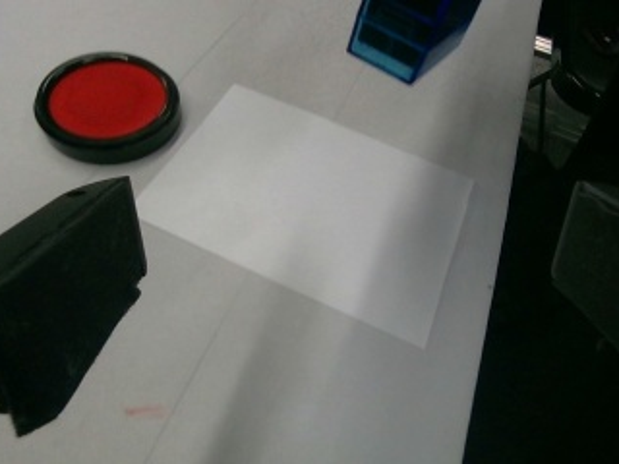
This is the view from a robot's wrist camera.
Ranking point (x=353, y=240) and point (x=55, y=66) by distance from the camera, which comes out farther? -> point (x=55, y=66)
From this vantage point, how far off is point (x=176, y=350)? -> 168 millimeters
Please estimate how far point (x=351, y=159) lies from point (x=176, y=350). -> 131 millimeters
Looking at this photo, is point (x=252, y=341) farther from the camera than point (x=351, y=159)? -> no
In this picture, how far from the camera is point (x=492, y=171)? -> 240 millimeters
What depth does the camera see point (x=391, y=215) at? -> 215 millimeters
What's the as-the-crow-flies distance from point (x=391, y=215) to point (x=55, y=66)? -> 207 millimeters
